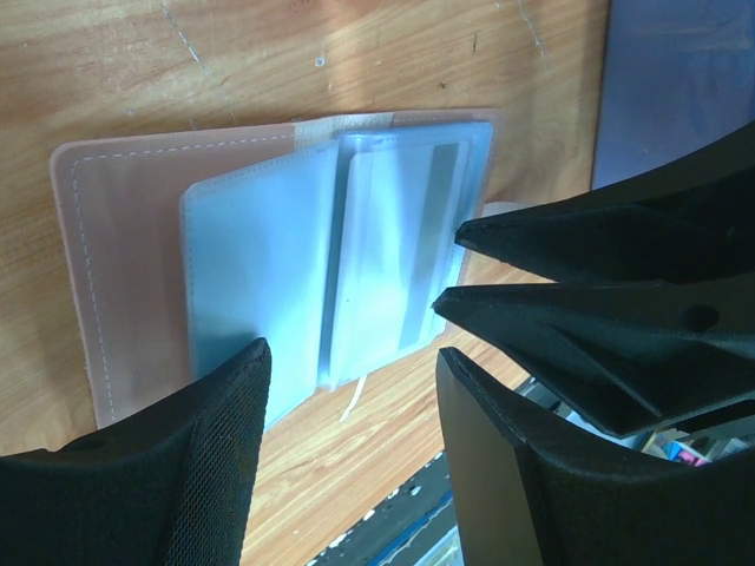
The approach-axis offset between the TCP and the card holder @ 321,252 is 30 millimetres.
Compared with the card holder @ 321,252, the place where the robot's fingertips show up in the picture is lower.
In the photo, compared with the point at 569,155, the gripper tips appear lower.
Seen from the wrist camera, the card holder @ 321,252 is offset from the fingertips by 11 millimetres to the left.
